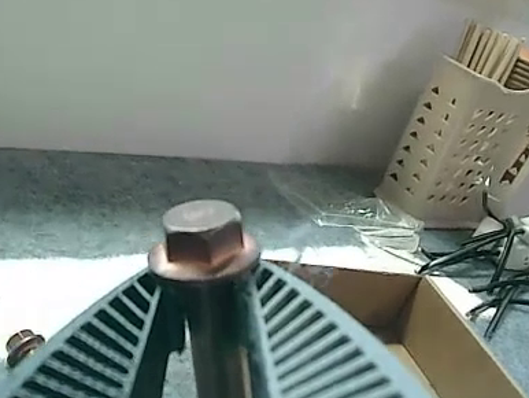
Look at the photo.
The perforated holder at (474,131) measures 121 mm across.
